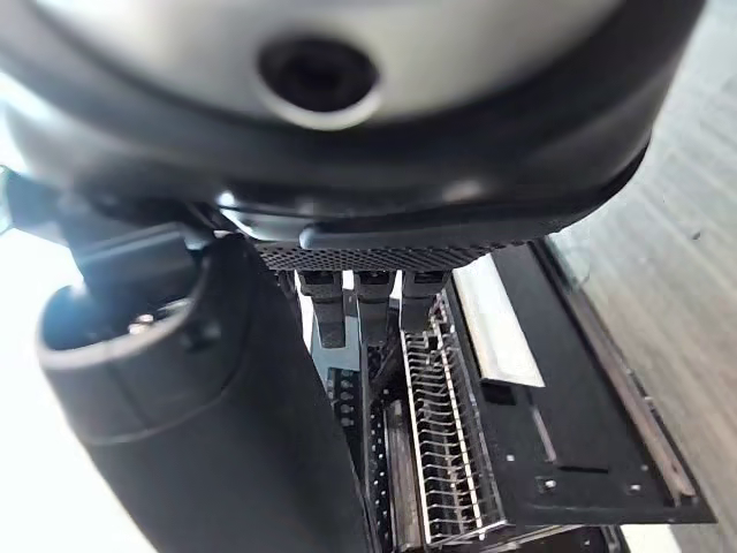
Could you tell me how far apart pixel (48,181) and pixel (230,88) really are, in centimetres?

about 3.1 cm

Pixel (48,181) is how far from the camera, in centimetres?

about 4.8 cm

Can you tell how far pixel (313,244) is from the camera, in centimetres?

about 6.4 cm

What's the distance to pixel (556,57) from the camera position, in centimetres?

about 4.4 cm

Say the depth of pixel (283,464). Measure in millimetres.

about 64 mm

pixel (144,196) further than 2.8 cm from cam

yes

